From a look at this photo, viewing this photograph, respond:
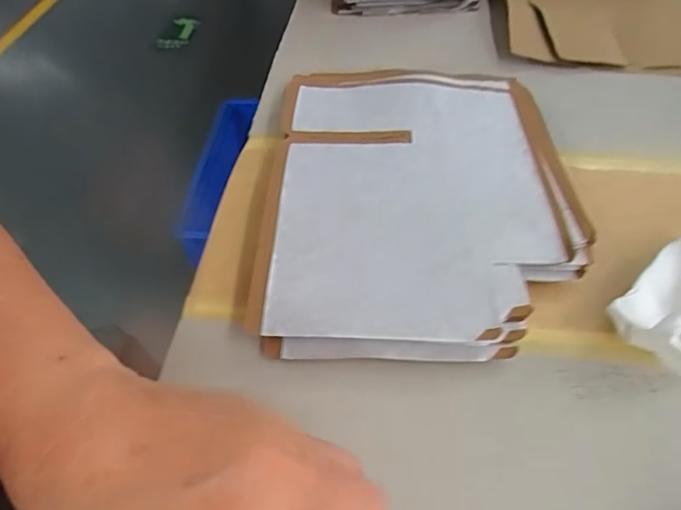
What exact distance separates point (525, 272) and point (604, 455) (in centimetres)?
10.9

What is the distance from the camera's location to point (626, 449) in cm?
25.6

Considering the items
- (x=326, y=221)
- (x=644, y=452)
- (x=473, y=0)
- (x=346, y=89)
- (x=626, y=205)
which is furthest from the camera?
(x=473, y=0)

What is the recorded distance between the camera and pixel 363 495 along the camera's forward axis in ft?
0.602

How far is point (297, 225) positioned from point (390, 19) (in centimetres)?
34.5

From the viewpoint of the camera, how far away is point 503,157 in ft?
1.198

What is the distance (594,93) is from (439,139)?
18.3 centimetres

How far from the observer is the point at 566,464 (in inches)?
9.92

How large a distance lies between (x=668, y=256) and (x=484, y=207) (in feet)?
0.369

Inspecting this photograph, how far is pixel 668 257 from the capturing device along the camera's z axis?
30.4cm

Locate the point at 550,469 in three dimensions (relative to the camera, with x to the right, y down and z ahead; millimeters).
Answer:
(105, 107, 250)

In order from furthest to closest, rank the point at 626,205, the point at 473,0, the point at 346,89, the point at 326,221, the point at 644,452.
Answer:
the point at 473,0 > the point at 346,89 > the point at 626,205 > the point at 326,221 > the point at 644,452

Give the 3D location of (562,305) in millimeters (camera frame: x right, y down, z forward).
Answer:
(137, 32, 310)

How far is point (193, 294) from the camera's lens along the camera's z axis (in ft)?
1.050

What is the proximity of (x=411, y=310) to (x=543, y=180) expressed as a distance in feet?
0.490

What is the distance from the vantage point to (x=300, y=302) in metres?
0.289

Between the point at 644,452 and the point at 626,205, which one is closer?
the point at 644,452

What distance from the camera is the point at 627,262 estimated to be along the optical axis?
343 mm

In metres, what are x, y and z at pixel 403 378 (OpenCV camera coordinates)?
(0.035, 0.068, 0.277)

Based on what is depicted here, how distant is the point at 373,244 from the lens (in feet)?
1.029

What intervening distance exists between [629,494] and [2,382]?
27.8cm

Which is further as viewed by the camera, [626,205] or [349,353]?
[626,205]

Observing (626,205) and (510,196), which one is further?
(626,205)
